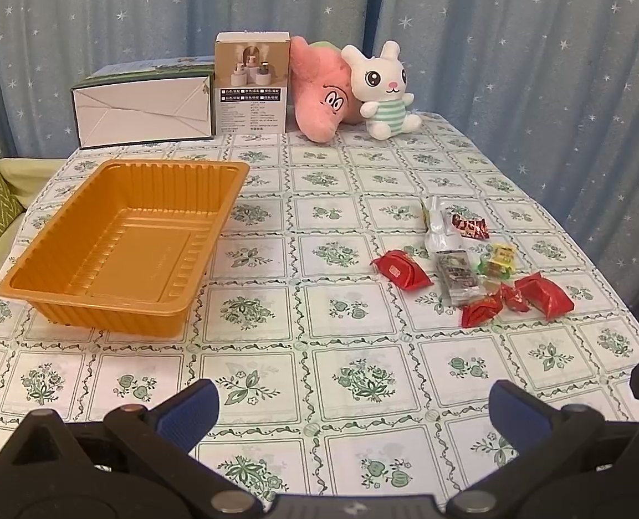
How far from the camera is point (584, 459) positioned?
0.067 meters

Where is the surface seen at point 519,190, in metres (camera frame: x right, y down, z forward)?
(0.338, -0.122, 0.641)

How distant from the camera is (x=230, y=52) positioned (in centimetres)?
65.0

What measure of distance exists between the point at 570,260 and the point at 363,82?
1.511ft

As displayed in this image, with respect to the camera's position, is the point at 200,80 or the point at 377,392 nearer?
the point at 377,392

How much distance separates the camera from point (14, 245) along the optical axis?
17.78 inches

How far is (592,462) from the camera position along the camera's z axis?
69 mm

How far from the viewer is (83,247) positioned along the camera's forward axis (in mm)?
444

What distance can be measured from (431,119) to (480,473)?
31.80 inches

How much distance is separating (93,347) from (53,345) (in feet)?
0.162

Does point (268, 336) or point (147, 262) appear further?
point (147, 262)

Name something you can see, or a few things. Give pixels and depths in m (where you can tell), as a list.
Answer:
- small beige box (251,83): 0.690 m
- white carton (144,109): 0.667 m
- pink plush (319,94): 0.722 m
- white rabbit plush (385,90): 0.702 m
- empty orange plastic tray (60,287)

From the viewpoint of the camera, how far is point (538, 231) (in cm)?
55.7

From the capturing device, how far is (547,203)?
1070 millimetres

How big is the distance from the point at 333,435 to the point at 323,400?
34 millimetres

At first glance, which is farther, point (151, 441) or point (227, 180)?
point (227, 180)

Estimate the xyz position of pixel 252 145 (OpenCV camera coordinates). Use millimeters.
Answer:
(-119, -202, 707)

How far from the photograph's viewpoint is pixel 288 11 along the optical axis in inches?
34.05
